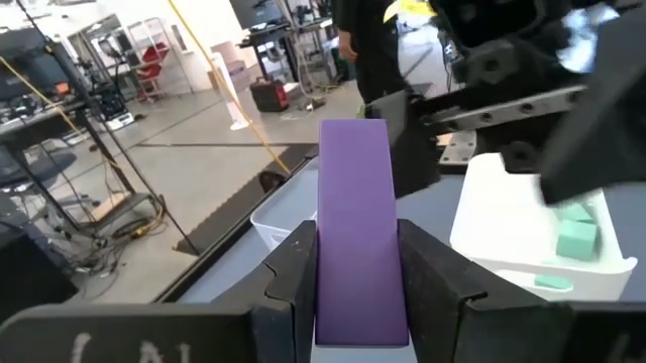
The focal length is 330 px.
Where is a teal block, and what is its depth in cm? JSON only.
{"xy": [577, 232], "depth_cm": 34.3}
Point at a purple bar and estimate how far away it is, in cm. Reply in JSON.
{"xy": [359, 287], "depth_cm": 9.3}
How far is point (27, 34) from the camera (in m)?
2.093
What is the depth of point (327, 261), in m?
0.096
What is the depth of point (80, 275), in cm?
218.9
